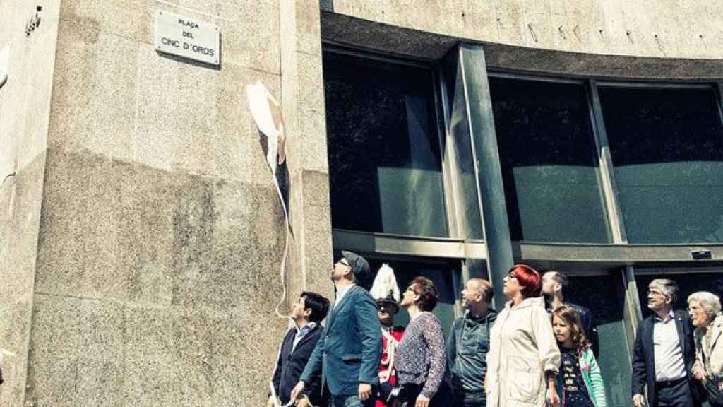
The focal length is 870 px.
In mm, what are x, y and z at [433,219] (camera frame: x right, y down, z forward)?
(806, 179, 9797)

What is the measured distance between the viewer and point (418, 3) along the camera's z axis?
32.3 feet

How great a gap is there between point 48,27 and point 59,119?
1.02 m

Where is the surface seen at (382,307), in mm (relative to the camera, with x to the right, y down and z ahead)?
(171, 857, 7164)

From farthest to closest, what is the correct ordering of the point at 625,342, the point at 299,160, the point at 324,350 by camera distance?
the point at 625,342 > the point at 299,160 > the point at 324,350

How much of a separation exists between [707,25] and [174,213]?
283 inches

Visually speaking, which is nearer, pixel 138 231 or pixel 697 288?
pixel 138 231

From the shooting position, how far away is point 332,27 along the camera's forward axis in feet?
31.4

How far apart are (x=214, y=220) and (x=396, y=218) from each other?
248cm

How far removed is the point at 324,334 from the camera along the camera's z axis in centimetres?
645

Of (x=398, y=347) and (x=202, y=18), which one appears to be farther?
(x=202, y=18)

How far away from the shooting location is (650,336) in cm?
738

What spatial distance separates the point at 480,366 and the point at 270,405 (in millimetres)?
1707

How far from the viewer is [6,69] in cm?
864

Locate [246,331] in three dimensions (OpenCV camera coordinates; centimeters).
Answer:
(-100, 111, 756)

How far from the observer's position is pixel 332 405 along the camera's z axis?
6.24m

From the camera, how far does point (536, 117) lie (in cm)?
1060

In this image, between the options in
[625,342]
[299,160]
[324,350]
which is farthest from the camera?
[625,342]

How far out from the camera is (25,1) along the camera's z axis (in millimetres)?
8438

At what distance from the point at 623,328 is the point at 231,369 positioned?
482 cm

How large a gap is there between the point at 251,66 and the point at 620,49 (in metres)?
4.63

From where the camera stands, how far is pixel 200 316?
7383 millimetres

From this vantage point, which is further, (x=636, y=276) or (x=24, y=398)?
(x=636, y=276)
